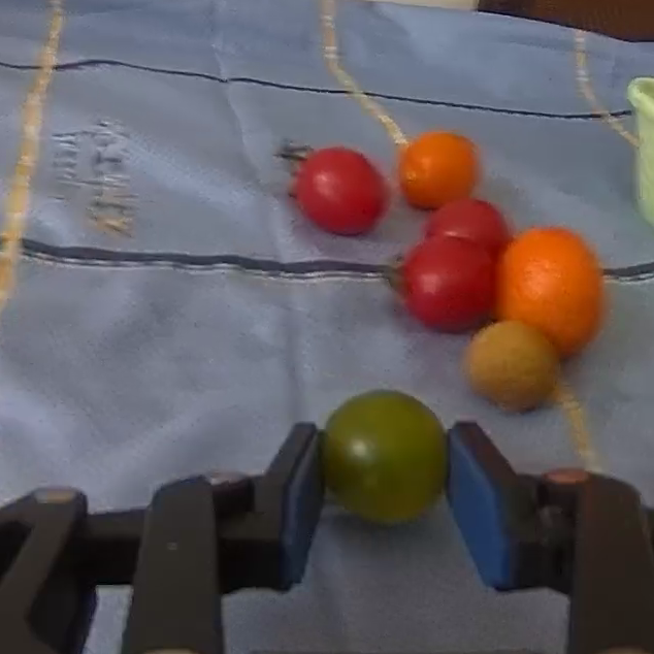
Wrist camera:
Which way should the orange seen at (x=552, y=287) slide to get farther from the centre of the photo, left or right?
right

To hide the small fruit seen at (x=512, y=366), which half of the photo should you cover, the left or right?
right

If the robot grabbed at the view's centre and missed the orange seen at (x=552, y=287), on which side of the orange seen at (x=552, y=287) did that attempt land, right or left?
left

